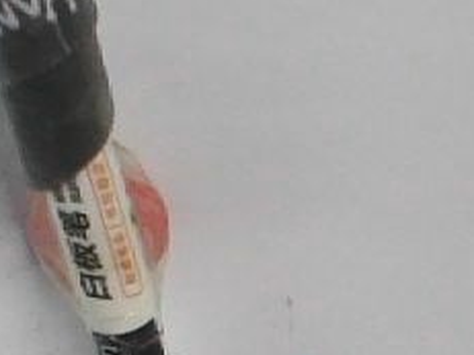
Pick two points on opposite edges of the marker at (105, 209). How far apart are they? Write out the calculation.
Real size ≈ 2.7 cm
Edges: (32, 234), (154, 193)
Size in pixels = √((154 - 32)² + (234 - 193)²) = 129 px
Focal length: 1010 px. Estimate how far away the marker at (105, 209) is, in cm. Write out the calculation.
Depth = focal length · real size / size in pixels = 1010 · 2.7 / 129 = 21.1 cm
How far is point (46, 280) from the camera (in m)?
0.229
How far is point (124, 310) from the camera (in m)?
0.203
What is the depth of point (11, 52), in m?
0.173
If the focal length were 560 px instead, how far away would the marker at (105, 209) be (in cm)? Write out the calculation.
Depth = focal length · real size / size in pixels = 560 · 2.7 / 129 = 11.7 cm
